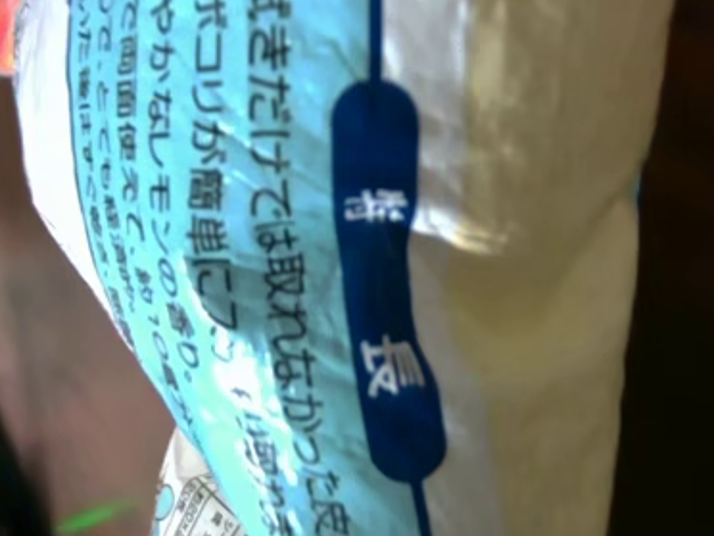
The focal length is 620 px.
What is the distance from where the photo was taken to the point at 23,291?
0.389m

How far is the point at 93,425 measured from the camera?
0.305 m

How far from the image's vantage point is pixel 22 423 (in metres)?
0.455

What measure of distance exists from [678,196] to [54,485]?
0.424 metres

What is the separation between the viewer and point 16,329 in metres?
0.428

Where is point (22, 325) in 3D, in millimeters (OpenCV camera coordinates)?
(-221, 38, 408)

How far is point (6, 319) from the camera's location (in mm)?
449

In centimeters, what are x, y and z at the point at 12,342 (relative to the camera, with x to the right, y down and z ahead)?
(-24.6, 5.3, 44.1)

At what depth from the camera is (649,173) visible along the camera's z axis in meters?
0.080

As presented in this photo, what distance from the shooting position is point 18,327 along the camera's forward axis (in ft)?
1.380

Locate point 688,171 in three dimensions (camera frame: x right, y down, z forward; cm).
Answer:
(4.1, -1.2, 7.7)

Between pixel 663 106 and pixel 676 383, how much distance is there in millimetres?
36

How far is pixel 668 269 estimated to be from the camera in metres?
0.080

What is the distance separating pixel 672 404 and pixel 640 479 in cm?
1.3

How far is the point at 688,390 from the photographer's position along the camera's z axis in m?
0.080
